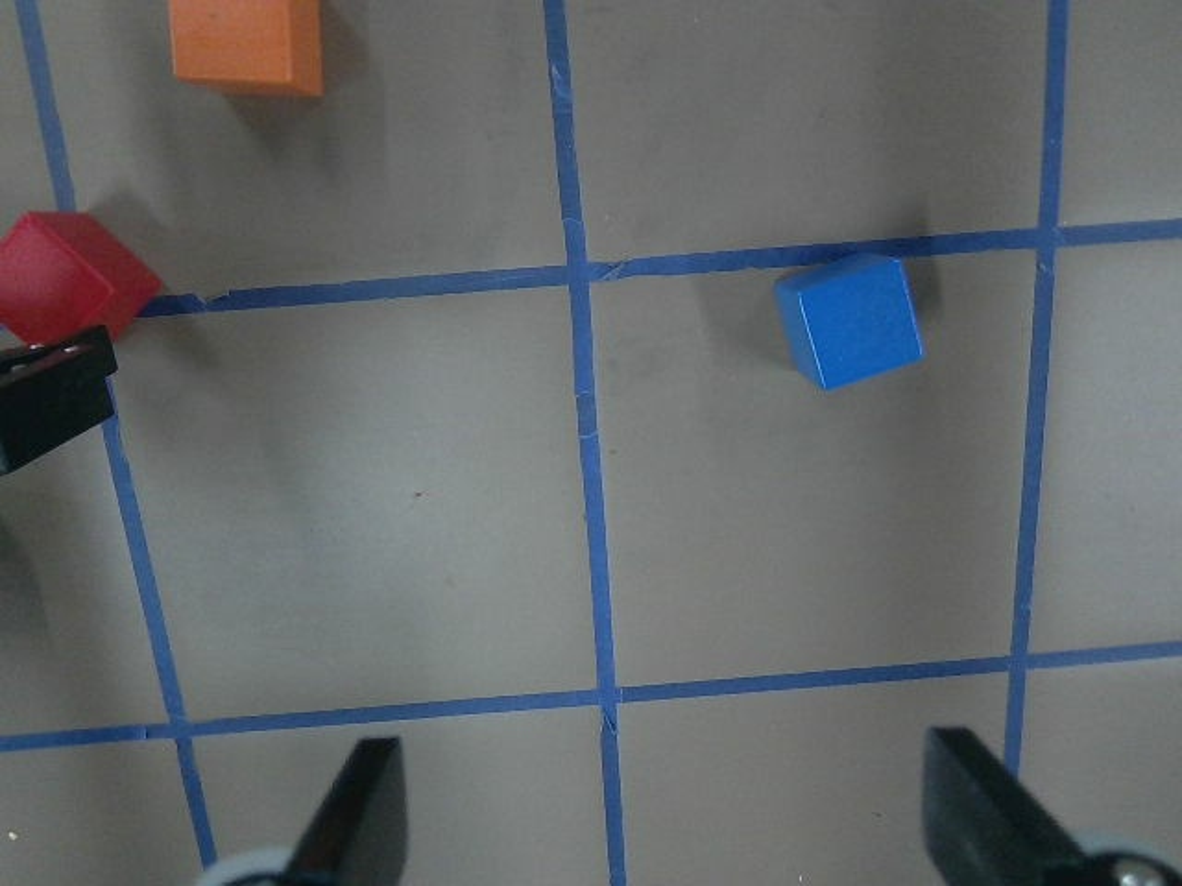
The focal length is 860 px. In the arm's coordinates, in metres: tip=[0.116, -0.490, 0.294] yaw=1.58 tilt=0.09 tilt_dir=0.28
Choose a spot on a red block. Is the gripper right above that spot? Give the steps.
Red block: at (71, 277)
Spot straight below the gripper: (604, 442)
Gap right in the picture ≈ -0.235 m
Gap up in the picture ≈ 0.092 m
Picture right, in the arm's axes = (cos(yaw), sin(yaw)) = (cos(1.58), sin(1.58)) = (-0.009, 1.000)
Picture up, in the arm's axes = (-sin(yaw), cos(yaw)) = (-1.000, -0.009)
Move = gap right × picture right + gap up × picture up = -0.235 × (-0.009, 1.000) + 0.092 × (-1.000, -0.009) = (-0.090, -0.236) m
New position = tip + move = (0.116, -0.490) + (-0.090, -0.236) = (0.026, -0.726) m
Distance to move = √((-0.090)² + (-0.236)²) = 0.253 m
Lined up (within 0.02 m)? 0.253 ≥ 0.02, so no
